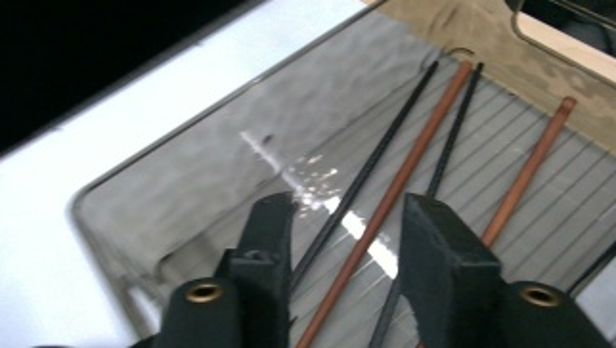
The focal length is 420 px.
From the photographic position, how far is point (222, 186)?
23.2 centimetres

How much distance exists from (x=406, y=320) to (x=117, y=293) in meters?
0.131

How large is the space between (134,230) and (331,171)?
0.116 meters

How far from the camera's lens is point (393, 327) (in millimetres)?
198

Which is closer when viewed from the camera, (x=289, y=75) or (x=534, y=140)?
(x=289, y=75)

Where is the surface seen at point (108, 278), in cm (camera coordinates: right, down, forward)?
(-7.5, 3.9, 15.3)

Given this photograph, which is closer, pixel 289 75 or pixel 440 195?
pixel 289 75

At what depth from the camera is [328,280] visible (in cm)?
21.7

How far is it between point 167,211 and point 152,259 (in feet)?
0.110

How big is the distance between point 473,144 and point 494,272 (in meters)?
0.199

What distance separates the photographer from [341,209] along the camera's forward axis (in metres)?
0.237

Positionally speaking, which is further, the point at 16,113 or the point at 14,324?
the point at 16,113

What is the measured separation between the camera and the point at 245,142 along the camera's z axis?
0.222 metres

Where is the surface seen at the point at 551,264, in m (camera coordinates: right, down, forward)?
(0.123, 0.046, 0.207)

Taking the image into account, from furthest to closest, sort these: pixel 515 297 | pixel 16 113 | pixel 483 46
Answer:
pixel 16 113 > pixel 483 46 > pixel 515 297

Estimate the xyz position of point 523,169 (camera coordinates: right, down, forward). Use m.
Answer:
(0.120, -0.003, 0.233)

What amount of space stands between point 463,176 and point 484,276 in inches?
7.22

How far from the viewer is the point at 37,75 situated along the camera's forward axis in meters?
0.422

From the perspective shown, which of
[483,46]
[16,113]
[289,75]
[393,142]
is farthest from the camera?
[16,113]

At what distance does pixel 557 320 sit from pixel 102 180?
0.172 m

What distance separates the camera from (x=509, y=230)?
0.722 feet

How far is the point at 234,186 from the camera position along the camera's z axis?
0.783ft

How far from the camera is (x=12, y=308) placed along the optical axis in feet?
0.759
